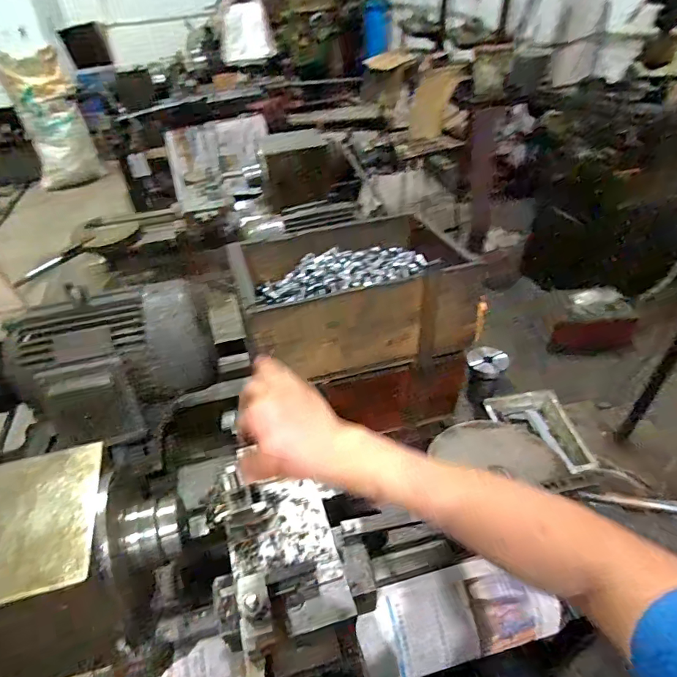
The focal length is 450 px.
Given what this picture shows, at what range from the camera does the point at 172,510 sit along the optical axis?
44.8 cm

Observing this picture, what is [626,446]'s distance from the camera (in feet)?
5.997

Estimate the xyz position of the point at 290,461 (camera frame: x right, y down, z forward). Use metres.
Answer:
(-0.040, 0.101, 0.358)

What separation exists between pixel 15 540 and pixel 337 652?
1.069 ft

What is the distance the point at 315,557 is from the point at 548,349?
202.8 cm

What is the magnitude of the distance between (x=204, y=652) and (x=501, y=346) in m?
2.114

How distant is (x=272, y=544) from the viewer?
474 millimetres

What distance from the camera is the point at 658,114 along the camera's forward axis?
1.808 metres

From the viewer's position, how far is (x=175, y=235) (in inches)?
51.49

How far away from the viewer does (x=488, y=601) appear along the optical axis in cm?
58.0

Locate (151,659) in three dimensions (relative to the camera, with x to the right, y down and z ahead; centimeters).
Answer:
(-20.6, 35.3, 45.3)

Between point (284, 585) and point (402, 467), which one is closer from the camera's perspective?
point (402, 467)

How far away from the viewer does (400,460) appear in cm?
37.0

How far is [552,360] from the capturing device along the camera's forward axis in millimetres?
2214

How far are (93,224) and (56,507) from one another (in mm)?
1020

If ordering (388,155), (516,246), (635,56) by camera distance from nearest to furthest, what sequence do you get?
1. (388,155)
2. (635,56)
3. (516,246)

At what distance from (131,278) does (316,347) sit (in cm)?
88.8

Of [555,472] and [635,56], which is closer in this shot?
[555,472]

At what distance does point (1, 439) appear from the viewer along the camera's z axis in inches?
26.00

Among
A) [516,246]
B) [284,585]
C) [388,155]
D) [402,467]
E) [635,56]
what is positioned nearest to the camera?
[402,467]

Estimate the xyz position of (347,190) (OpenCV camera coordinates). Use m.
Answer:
(0.022, -0.407, 1.302)

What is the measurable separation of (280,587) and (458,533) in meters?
0.198
